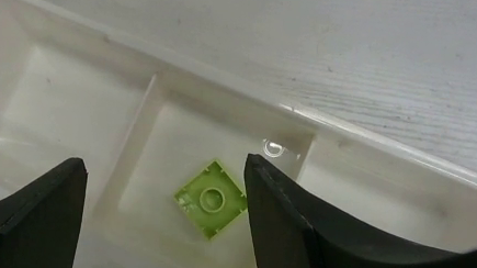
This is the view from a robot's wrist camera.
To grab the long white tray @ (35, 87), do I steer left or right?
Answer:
Should be left.
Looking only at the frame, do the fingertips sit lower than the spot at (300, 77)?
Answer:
Yes.
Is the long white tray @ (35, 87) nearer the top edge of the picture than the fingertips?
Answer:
Yes.
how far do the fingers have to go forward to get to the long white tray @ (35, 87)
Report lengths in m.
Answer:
Estimated 0.112 m.
